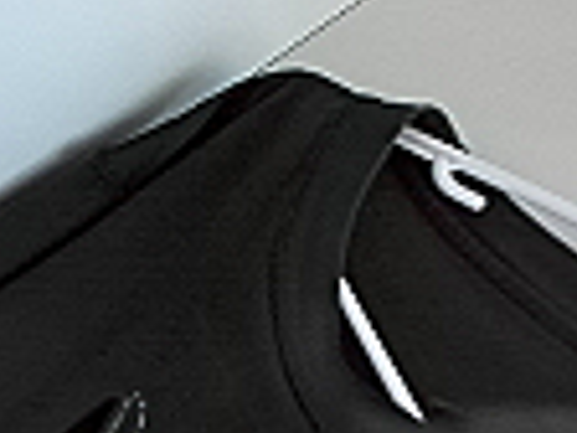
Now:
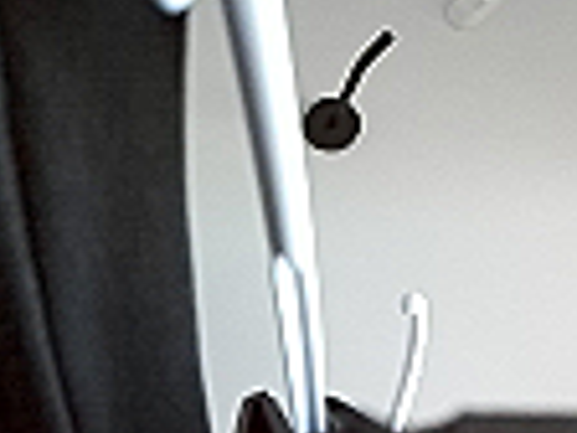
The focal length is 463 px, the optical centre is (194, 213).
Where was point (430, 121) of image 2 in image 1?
out of view
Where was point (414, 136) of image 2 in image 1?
out of view
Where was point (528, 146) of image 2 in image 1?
out of view
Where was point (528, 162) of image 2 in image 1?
out of view
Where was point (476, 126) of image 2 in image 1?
out of view
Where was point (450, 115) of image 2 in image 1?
out of view
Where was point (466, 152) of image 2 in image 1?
out of view
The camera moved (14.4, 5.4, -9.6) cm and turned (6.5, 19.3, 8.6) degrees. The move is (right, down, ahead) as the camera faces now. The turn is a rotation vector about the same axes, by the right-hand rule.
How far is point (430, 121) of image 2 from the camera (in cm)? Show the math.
In image 1: out of view, so can't triangulate
Depth by eye: about 36.4 cm
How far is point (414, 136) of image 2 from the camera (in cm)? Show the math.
In image 1: out of view, so can't triangulate
Depth by eye: about 36.5 cm
